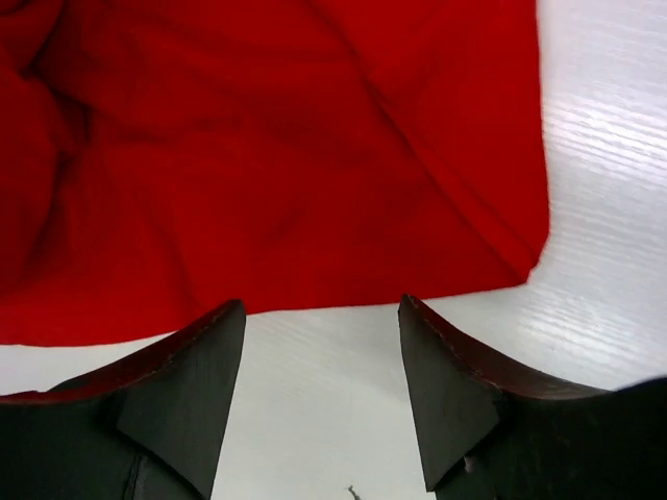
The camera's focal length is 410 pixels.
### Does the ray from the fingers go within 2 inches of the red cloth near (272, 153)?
Yes.

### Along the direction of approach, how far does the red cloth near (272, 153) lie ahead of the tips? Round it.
About 0.09 metres.

